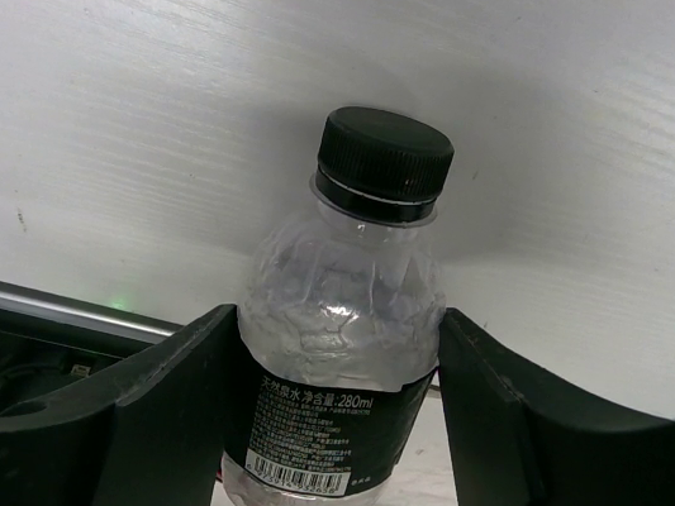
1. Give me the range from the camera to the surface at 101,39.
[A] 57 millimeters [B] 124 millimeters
B
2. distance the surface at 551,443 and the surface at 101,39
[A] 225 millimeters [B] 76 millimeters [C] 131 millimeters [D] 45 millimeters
C
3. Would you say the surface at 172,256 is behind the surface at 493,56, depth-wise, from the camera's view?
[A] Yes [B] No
A
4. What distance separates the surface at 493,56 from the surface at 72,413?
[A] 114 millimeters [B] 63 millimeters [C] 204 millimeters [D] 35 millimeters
A
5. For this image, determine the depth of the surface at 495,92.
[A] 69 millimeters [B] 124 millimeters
B
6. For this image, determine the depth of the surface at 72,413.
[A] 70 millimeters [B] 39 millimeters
A
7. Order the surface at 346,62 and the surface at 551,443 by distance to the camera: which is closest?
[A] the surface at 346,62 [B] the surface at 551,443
B
